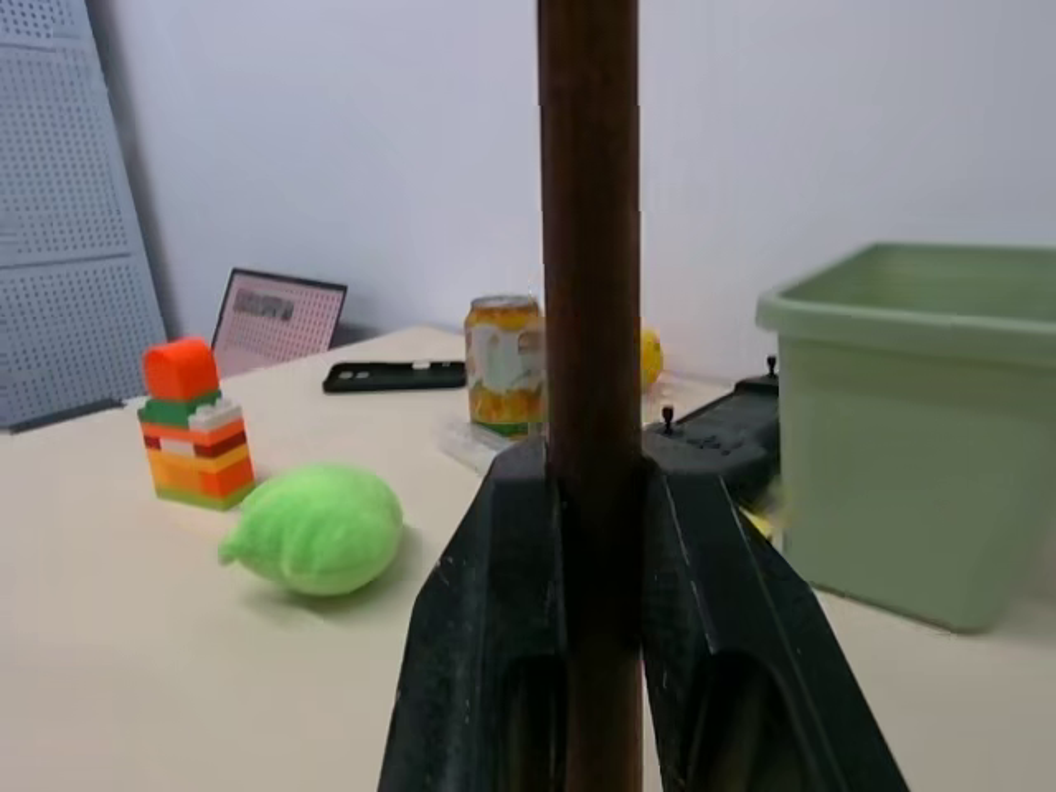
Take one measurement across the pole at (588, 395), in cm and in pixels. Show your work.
True span: about 1.1 cm
Opposite edges: (549, 396), (638, 395)
Apparent span = sqrt((638 - 549)^2 + (396 - 395)^2) = 89 px
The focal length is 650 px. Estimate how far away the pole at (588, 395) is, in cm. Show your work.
Depth = focal length * true span / apparent span = 650 * 1.1 / 89 = 8.0 cm
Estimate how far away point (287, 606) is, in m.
0.335
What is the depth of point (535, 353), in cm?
50.0
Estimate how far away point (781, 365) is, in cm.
30.9
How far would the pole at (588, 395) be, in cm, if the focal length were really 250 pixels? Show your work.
Depth = focal length * true span / apparent span = 250 * 1.1 / 89 = 3.1 cm
